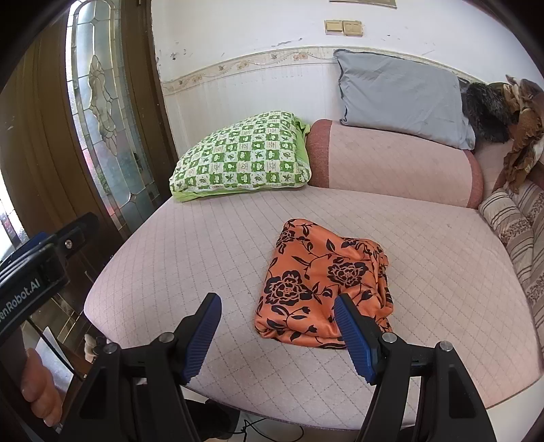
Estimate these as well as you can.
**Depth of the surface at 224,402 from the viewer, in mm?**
263 millimetres

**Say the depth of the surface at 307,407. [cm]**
23.9 centimetres

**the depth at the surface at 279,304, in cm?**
30.6 centimetres

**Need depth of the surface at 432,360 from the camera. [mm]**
58 millimetres

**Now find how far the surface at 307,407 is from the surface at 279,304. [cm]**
17.5 centimetres

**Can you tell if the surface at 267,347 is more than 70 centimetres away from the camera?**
nope

